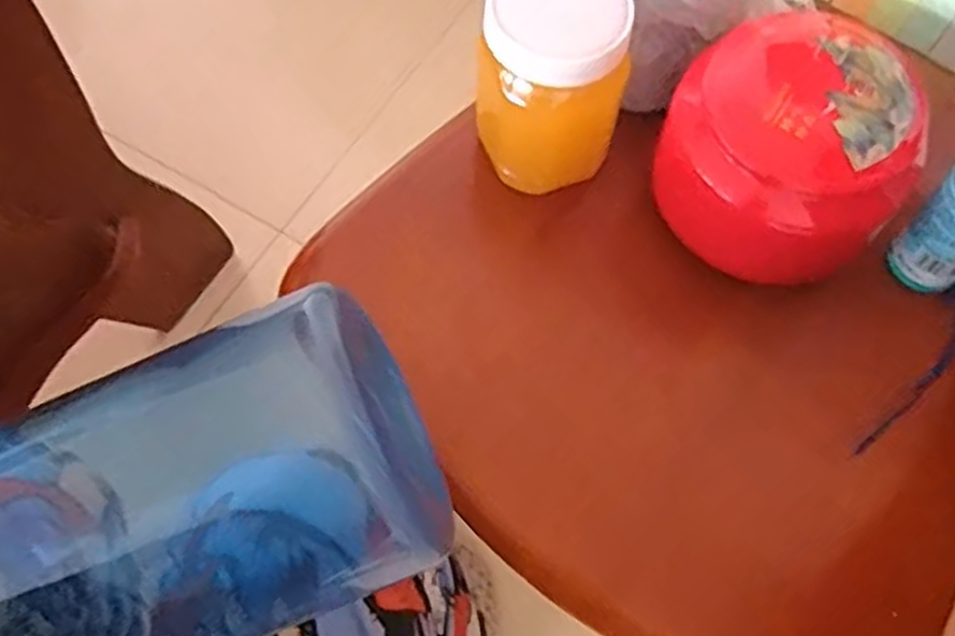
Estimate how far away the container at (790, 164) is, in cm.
44.2
